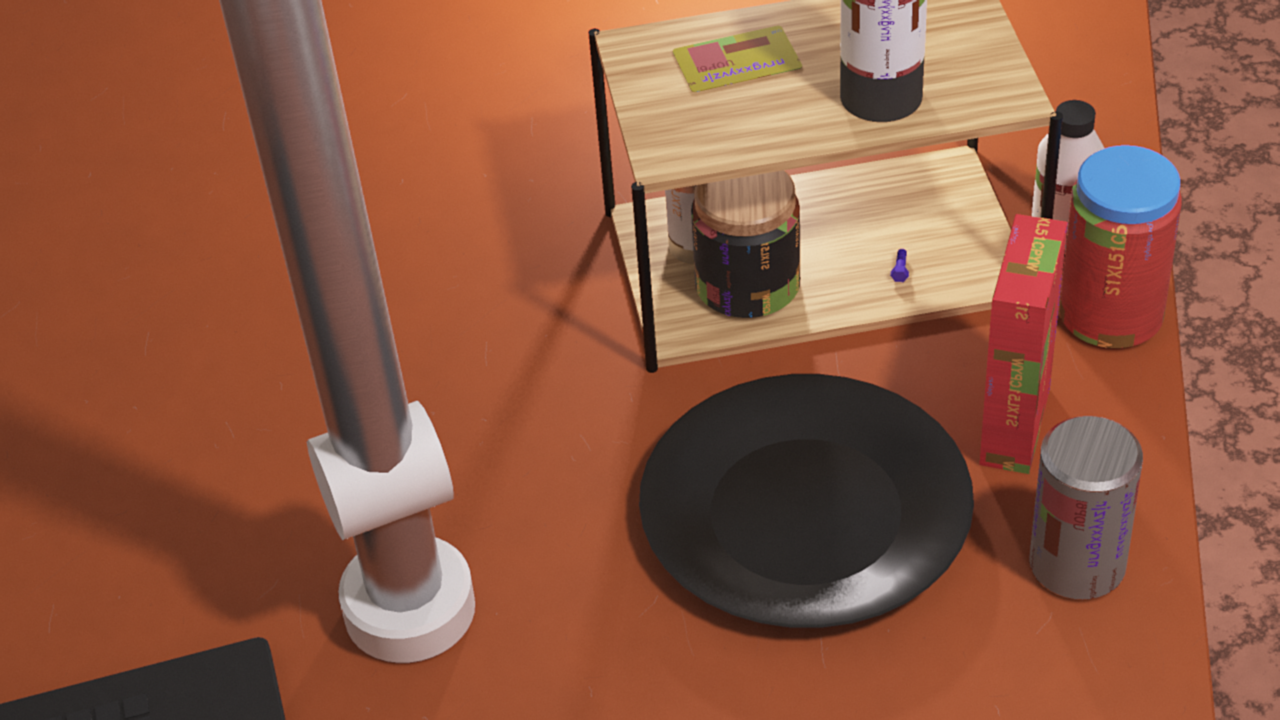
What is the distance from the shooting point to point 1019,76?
1.646 m

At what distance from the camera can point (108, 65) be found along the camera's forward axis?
2021mm

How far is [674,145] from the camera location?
161.4 cm

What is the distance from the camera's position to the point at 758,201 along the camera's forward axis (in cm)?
168.1

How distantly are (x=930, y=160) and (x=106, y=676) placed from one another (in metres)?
0.782

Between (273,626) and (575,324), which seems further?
(575,324)

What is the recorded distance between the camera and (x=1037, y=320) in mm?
1513

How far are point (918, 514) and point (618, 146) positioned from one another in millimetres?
475

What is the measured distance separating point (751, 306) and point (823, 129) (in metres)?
0.170

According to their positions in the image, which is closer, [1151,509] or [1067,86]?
[1151,509]

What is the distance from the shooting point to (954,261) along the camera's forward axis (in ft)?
5.809

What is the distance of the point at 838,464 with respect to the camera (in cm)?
163.7

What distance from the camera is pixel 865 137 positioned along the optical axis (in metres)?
1.608

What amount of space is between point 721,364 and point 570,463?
0.485 ft

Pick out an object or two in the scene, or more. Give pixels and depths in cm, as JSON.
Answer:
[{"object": "box", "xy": [1022, 342], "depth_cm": 153.2}, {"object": "card", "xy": [737, 58], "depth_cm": 167.8}]

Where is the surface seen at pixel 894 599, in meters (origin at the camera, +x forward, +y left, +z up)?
(1.529, -0.173, -0.163)

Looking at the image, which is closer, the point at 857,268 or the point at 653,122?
the point at 653,122

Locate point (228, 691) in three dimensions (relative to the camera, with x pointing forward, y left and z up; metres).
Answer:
(1.517, 0.277, -0.223)
